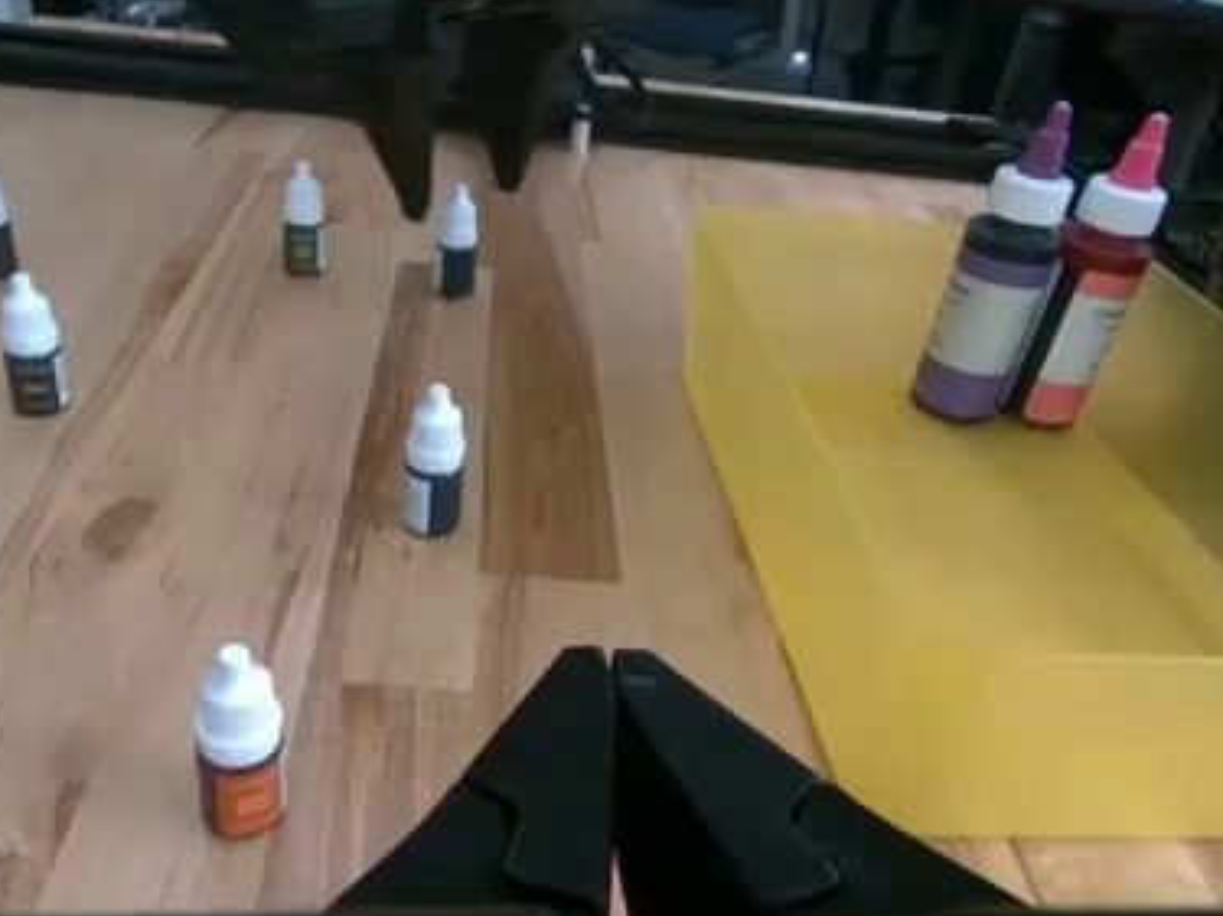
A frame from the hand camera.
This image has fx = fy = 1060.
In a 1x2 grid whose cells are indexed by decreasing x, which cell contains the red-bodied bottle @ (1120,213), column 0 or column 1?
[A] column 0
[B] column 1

A

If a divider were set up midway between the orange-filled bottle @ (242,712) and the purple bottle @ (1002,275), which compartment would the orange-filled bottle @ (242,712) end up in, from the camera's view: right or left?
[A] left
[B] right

A

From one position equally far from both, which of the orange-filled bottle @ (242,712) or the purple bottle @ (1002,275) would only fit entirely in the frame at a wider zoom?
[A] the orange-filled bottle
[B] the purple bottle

B

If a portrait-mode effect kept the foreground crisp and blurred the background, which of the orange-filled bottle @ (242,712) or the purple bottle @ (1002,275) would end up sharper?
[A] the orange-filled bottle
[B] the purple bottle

A

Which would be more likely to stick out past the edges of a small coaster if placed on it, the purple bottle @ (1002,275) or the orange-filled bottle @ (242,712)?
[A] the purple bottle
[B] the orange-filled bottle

A

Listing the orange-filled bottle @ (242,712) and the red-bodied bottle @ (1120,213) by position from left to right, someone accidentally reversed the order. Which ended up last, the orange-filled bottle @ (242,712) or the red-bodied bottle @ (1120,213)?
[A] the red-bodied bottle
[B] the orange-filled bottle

B

